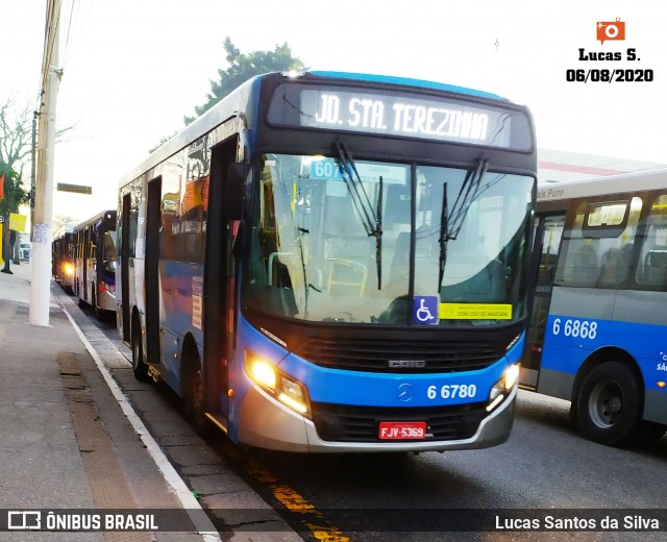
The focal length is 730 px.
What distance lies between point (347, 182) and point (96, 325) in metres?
17.4

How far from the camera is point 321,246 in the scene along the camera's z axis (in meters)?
5.48

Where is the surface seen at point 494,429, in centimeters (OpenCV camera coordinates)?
(130, 129, 595)

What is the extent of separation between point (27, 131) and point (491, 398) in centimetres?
6133

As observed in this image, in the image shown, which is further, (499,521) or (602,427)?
(602,427)

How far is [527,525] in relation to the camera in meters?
5.44

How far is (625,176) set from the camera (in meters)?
8.64

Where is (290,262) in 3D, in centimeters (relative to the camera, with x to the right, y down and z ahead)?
(-32, -7, 548)

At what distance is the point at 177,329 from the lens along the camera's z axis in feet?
27.0

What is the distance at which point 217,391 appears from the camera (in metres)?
6.79

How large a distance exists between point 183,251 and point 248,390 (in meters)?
2.80

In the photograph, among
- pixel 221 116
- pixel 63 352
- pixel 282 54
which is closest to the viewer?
pixel 221 116

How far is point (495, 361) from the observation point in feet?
19.4

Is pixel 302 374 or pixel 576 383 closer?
pixel 302 374

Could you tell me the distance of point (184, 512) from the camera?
523 centimetres

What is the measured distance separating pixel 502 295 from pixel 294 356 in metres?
1.83

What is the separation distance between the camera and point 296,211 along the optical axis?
5.49m

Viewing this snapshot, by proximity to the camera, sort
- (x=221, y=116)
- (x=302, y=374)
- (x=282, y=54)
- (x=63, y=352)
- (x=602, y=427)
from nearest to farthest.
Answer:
1. (x=302, y=374)
2. (x=221, y=116)
3. (x=602, y=427)
4. (x=63, y=352)
5. (x=282, y=54)

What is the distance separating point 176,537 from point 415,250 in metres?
2.65

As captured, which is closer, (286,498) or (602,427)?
(286,498)

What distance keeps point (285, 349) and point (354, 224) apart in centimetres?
107

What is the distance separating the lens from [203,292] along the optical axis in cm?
680

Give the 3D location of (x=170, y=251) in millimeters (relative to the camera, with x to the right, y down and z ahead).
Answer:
(-1942, -230, 8742)
